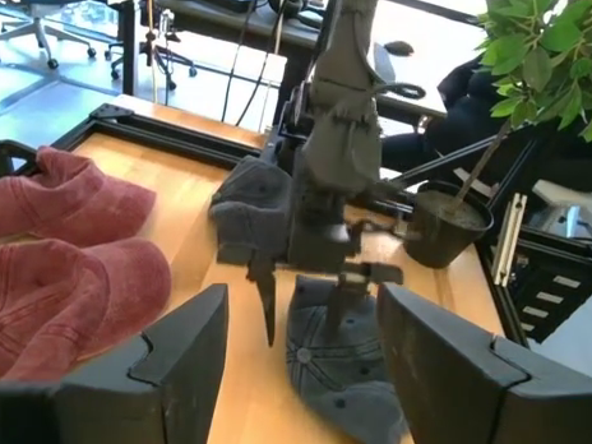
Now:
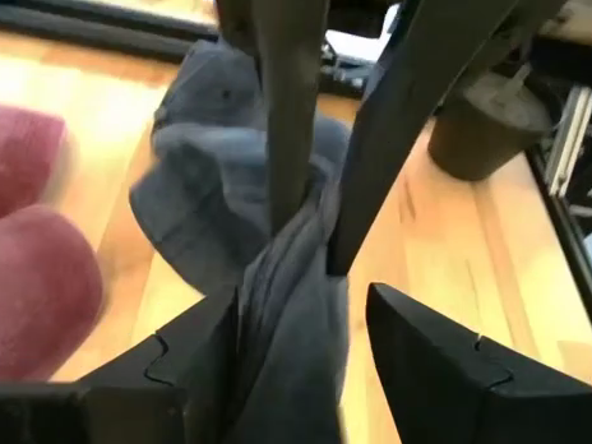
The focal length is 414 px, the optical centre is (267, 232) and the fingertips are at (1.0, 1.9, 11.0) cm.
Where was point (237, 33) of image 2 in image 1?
[274, 152]
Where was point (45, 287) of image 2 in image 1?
[139, 279]
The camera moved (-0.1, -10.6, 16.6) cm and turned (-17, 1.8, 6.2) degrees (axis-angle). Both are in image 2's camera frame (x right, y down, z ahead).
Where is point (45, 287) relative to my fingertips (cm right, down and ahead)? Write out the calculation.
Same point in image 1: (139, 279)
Lens distortion: small
Without the rotation = (139, 279) rotated by (17, -1.8, -6.2) degrees = (123, 170)
Parallax in y = 170 − 287 = -117 px
Pixels from centre = 170 − 232 = -62 px
Depth = (focal length × move down − pixels from centre × move ahead) / parallax = (414 × (-10.6) − (-62) × 16.6) / (-117) = (-4388.4 − (-1029.2)) / (-117) = -3359.2 / (-117) = 28.7 cm
Right of the camera = (x − centre x) × depth / focal length = (45 − 267) × 28.7 / 414 = -15.4 cm
Down from the camera = (y − centre y) × depth / focal length = (287 − 232) × 28.7 / 414 = 3.8 cm
From the fingertips = (right, down, depth) − fingertips = (-15.4, 3.8, 28.7) − (1.0, 1.9, 11.0) = (-16.4, 1.9, 17.7) cm
Between the fingers? no
